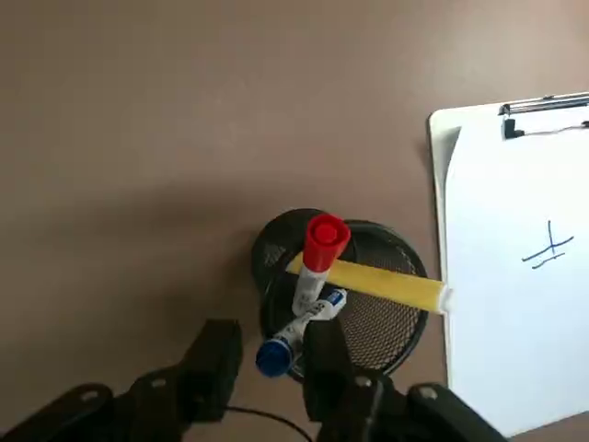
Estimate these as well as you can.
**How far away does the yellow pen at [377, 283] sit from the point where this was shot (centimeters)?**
19.0 cm

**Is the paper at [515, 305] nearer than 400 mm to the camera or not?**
yes

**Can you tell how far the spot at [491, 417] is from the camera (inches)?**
13.0 in

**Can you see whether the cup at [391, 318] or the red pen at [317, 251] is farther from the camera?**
the cup

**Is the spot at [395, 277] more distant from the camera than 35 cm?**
no

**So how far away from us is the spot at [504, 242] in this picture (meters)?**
0.305 m

